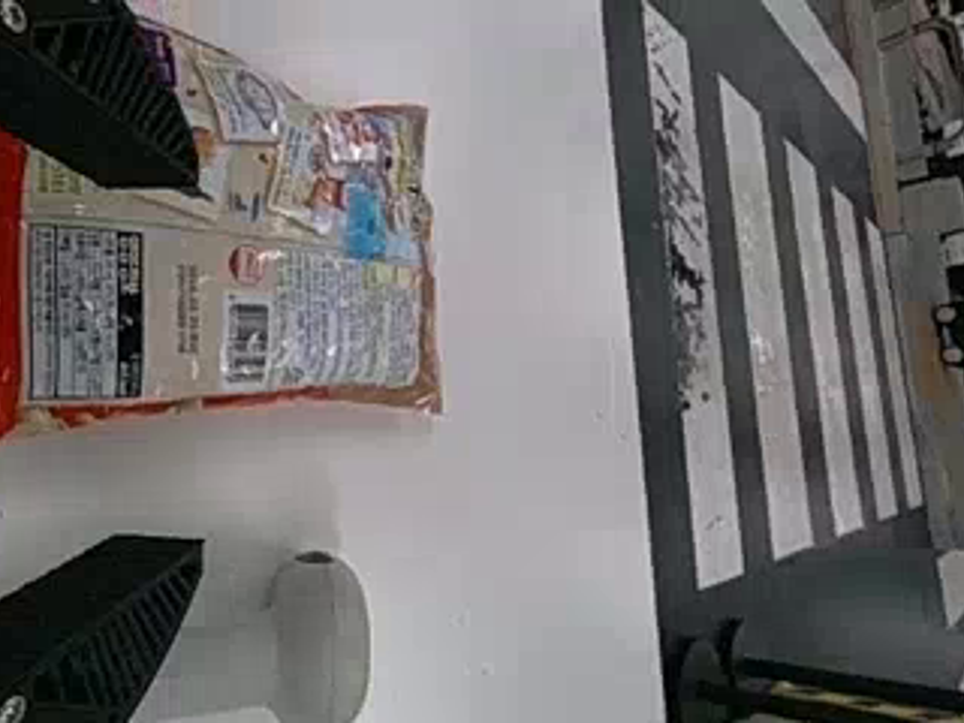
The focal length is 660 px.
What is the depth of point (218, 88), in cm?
25.6
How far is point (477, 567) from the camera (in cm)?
39.8
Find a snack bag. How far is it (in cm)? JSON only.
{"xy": [143, 302], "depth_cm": 23.3}
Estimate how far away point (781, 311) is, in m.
3.257
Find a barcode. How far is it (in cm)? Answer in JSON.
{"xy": [248, 314], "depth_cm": 26.0}
